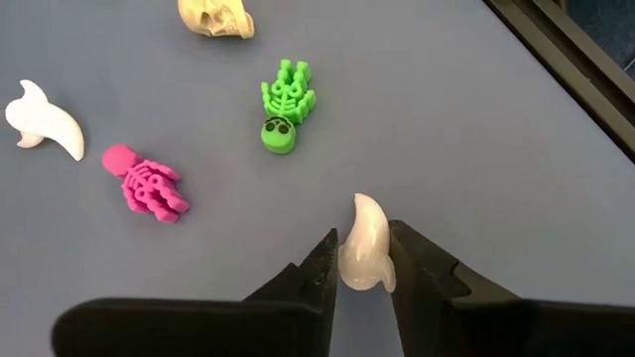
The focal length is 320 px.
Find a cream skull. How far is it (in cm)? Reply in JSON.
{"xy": [216, 15], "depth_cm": 12.2}
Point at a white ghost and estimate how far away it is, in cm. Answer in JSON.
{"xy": [43, 122], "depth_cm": 12.4}
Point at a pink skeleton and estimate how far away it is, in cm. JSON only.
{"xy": [147, 185], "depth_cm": 11.2}
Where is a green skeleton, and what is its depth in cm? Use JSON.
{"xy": [283, 103], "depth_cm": 11.3}
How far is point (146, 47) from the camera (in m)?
0.14
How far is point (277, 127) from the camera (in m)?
0.11
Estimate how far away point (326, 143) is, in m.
0.12
